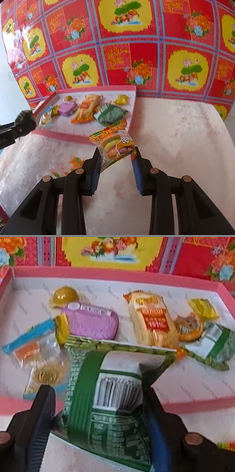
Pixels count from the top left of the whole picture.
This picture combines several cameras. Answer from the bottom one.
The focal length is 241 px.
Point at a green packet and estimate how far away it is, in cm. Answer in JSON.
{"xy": [217, 343], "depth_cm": 21.3}
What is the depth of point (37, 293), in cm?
27.4
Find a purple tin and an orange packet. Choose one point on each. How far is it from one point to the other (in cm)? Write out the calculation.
Purple tin: at (92, 324), depth ≈ 22.6 cm
Orange packet: at (150, 322), depth ≈ 23.3 cm
Difference across the image ≈ 5.7 cm
Depth difference = 23.3 - 22.6 = 0.7 cm
Total distance = sqrt(difference across the image^2 + depth difference^2) = sqrt(5.7^2 + 0.7^2) = 5.7 cm
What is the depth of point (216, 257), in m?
0.271
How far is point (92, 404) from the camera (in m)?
0.089
